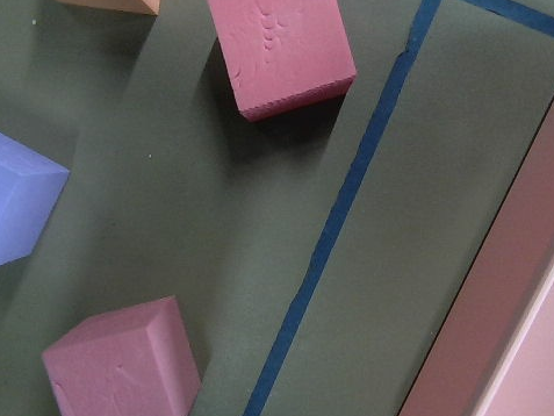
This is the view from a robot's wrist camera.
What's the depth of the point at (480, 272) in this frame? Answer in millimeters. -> About 299 mm.
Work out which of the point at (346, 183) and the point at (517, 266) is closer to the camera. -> The point at (517, 266).
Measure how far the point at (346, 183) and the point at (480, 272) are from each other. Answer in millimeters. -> About 90 mm.
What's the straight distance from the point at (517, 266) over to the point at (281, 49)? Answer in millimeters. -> About 152 mm.
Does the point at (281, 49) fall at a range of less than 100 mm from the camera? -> No.
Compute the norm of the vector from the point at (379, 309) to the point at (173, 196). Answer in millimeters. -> About 142 mm.
